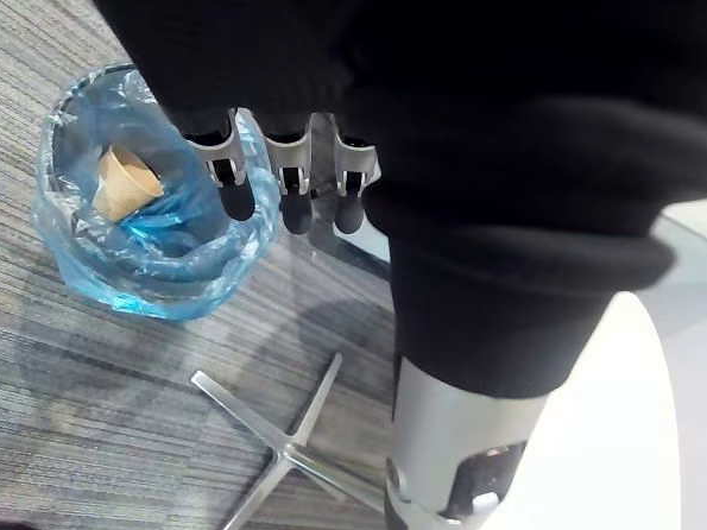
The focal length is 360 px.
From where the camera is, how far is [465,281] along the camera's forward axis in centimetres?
6.2

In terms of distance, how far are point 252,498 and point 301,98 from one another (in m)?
0.718

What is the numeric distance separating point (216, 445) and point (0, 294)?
38.1 cm

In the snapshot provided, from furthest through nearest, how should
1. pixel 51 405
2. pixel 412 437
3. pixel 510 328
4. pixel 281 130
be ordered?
1. pixel 51 405
2. pixel 281 130
3. pixel 412 437
4. pixel 510 328

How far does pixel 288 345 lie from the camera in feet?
2.359

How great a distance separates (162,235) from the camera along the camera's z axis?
1.663ft

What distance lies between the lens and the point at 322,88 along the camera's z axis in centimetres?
7.0

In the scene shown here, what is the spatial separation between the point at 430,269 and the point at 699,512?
0.876 metres

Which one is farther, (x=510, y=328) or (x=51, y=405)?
(x=51, y=405)

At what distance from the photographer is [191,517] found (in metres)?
0.592

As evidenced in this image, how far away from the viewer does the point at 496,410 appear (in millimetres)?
76

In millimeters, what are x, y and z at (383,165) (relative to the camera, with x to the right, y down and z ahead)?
(6, -19, 70)

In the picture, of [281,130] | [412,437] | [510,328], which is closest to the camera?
[510,328]

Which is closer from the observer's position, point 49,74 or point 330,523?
point 49,74

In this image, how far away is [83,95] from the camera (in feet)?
1.085

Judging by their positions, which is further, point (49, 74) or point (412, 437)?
point (49, 74)

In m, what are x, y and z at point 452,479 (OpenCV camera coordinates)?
(0.025, 0.054, 0.089)

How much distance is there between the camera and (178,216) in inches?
19.83

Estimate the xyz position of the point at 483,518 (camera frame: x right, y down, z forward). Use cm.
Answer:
(3.5, 6.8, 9.4)

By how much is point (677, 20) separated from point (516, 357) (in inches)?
2.09

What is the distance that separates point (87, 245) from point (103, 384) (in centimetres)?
31.5

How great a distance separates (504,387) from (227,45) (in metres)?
0.082

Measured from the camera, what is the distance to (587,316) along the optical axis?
0.064 metres
